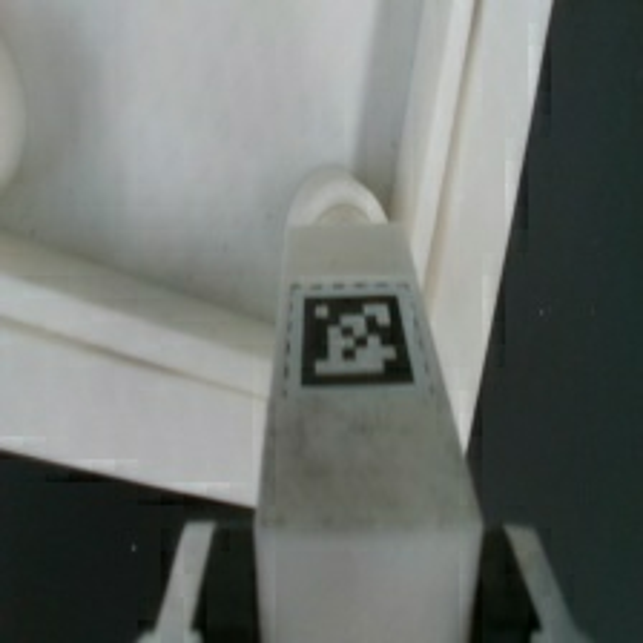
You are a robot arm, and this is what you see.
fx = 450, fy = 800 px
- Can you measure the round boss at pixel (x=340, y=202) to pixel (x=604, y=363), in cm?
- 12.8 centimetres.
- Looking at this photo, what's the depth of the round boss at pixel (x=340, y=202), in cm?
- 13.2 centimetres.
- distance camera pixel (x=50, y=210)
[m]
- 0.146 metres.
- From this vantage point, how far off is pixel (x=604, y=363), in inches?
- 7.4 inches.
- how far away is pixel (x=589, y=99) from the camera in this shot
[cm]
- 16.9 centimetres.
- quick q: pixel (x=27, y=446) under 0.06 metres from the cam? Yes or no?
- No.
